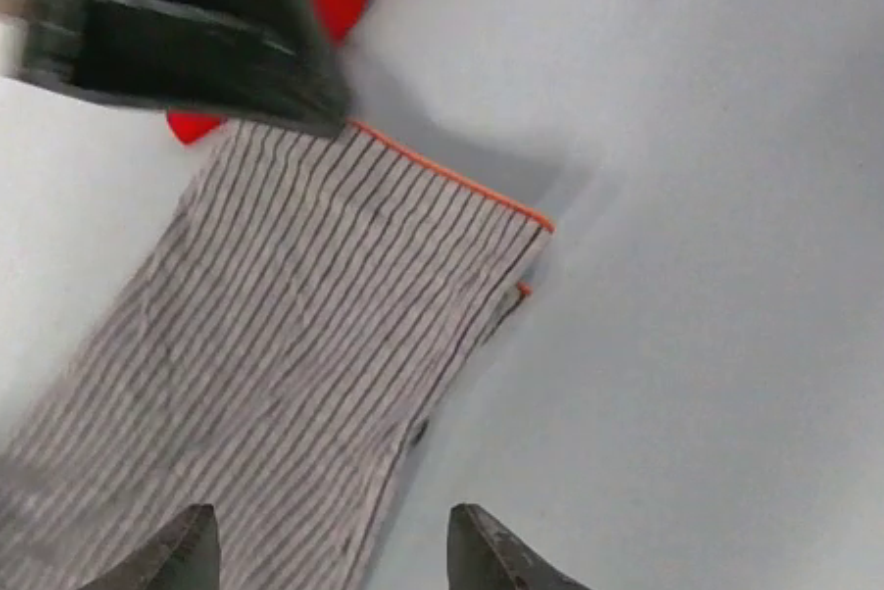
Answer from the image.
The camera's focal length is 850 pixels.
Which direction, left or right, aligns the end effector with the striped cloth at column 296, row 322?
Left

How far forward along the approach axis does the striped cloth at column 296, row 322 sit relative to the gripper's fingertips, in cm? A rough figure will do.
18 centimetres

